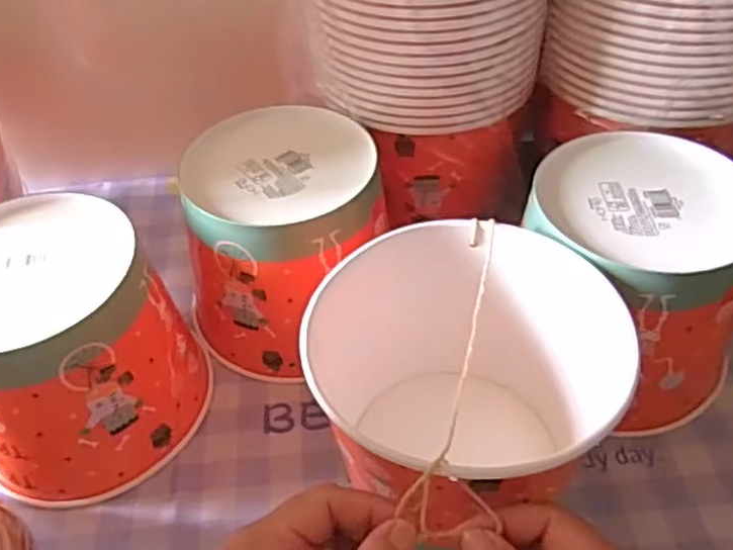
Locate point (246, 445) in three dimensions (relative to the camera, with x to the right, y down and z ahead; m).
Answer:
(-0.080, 0.113, 0.466)

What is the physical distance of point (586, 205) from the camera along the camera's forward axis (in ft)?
1.432

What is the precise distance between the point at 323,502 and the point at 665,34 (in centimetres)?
33.7

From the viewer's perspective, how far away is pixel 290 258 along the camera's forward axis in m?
0.437

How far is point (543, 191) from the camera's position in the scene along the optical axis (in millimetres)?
439

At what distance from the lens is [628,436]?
1.510ft

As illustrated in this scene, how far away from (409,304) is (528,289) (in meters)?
0.074

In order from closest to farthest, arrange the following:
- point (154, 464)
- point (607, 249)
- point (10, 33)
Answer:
point (607, 249), point (154, 464), point (10, 33)

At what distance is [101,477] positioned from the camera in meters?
0.431

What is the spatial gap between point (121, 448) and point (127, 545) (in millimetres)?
58

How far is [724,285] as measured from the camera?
393 mm

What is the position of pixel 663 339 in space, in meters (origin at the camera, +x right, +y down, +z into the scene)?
(0.171, 0.037, 0.410)

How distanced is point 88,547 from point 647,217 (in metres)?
0.390

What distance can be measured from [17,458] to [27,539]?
0.053 metres

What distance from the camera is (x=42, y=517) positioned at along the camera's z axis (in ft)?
1.434

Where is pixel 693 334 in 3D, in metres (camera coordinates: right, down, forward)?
(0.189, 0.034, 0.414)

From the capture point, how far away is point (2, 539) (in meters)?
0.397

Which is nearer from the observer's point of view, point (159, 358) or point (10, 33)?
point (159, 358)

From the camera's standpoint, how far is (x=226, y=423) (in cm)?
47.9

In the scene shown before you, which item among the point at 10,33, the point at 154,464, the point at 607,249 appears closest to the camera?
the point at 607,249

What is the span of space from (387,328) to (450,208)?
16.1 cm

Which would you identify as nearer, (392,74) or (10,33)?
(392,74)

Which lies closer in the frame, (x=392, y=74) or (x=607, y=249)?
(x=607, y=249)
